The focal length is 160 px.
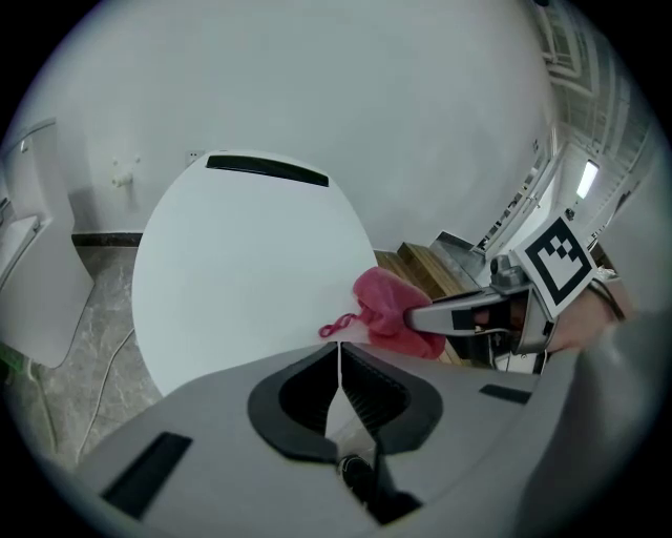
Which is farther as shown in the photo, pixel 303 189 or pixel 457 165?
pixel 457 165

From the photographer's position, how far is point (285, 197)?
0.288m

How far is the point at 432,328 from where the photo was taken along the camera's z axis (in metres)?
0.141

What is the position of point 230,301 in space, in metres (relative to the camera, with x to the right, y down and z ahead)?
(-0.118, 0.036, 0.154)

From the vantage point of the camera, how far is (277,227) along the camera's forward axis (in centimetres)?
23.8

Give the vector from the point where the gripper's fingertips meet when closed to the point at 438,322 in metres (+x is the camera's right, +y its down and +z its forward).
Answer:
(0.091, -0.001, 0.025)

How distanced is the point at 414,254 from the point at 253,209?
3.517ft

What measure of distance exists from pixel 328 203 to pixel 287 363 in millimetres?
329

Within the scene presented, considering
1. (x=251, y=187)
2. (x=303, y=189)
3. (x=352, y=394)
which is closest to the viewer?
(x=352, y=394)

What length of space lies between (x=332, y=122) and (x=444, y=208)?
953 mm

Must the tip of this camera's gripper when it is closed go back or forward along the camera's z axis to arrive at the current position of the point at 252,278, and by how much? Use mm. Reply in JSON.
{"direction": "forward", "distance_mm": 68}

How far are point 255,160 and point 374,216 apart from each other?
70.5cm

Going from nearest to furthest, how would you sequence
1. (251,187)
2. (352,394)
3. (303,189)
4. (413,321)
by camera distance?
(352,394)
(413,321)
(251,187)
(303,189)

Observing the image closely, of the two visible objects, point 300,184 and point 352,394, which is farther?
point 300,184

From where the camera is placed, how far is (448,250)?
1.230 metres

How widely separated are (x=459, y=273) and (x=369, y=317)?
1.237m

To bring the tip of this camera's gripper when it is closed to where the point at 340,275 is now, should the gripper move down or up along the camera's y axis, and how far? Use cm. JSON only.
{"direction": "up", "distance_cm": 4.2}

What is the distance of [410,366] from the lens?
72mm

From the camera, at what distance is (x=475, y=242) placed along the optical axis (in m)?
1.513

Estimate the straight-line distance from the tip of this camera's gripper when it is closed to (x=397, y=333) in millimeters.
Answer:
85

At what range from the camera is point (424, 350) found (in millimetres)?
152

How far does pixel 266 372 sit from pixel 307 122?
71.5 cm

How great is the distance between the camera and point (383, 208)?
849mm

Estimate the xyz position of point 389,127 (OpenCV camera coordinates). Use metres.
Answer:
(0.223, -0.610, 0.534)

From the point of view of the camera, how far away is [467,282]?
0.972 metres

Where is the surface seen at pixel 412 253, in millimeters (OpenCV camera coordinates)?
(536, -106, 1073)

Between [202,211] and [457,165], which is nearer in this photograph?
[202,211]
